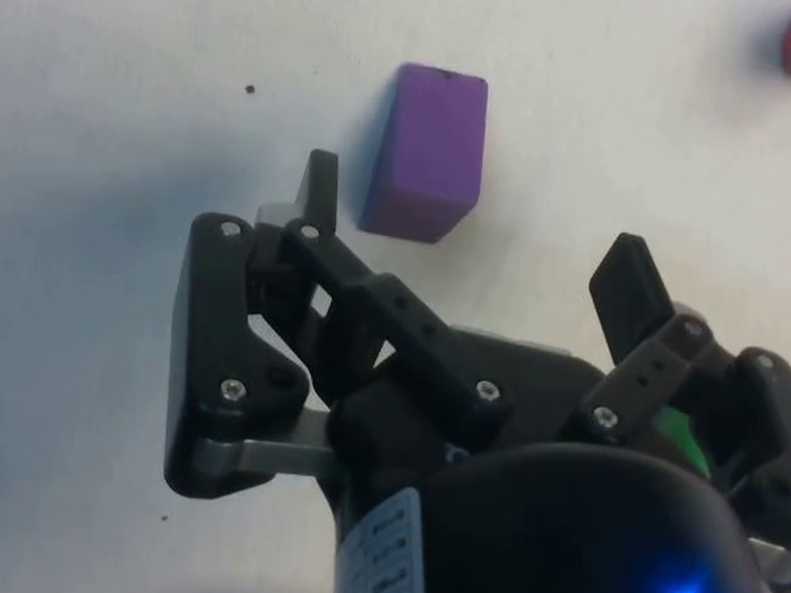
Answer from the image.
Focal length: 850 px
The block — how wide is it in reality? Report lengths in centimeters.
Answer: roughly 3.1 cm
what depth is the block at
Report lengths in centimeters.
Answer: roughly 25.6 cm
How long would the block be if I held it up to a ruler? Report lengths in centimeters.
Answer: roughly 5.6 cm
